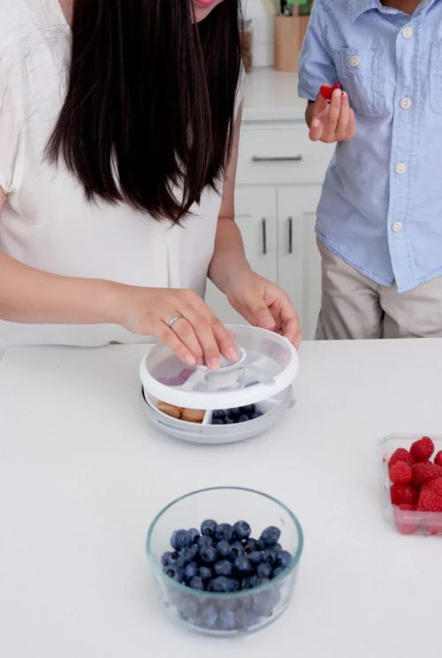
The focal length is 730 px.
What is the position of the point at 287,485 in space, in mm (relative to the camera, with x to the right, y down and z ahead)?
(70, 165, 771)

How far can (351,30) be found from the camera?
1252mm

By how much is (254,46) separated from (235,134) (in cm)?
140

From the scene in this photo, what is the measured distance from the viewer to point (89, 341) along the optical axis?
1166 millimetres

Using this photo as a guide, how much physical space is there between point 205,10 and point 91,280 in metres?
0.39

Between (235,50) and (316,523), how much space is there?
0.72m

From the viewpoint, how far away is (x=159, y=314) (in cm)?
87

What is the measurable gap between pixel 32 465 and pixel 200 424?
0.19m

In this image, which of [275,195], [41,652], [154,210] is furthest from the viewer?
[275,195]

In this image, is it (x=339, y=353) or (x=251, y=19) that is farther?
(x=251, y=19)

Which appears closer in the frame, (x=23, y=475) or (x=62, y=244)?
(x=23, y=475)

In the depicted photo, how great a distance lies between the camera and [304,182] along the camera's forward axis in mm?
2125

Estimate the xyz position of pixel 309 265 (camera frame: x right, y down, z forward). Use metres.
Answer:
(0.27, -0.20, 2.27)

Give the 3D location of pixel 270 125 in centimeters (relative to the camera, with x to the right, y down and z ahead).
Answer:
(14, -56, 203)

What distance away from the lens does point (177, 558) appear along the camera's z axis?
2.03ft

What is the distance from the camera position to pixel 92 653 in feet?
1.91

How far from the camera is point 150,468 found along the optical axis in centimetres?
80

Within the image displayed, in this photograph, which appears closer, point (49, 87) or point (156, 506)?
point (156, 506)

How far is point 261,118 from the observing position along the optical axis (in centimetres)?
201

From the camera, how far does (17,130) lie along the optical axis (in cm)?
100

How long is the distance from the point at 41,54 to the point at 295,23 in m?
1.55

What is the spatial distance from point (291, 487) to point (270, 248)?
1523 mm

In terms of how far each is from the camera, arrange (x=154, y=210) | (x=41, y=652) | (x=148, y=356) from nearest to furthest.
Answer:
1. (x=41, y=652)
2. (x=148, y=356)
3. (x=154, y=210)
